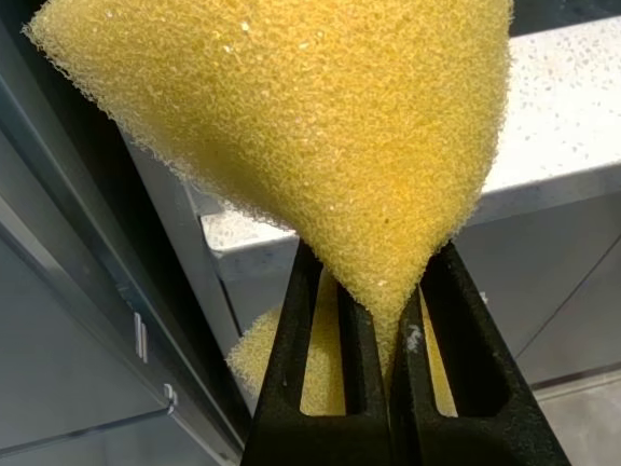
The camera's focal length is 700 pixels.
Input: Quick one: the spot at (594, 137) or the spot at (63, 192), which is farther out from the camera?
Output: spot at (594, 137)
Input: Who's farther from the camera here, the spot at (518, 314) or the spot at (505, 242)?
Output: spot at (518, 314)
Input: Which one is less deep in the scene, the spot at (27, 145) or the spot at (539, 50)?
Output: spot at (27, 145)
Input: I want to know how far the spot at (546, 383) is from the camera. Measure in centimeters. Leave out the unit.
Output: 99.9
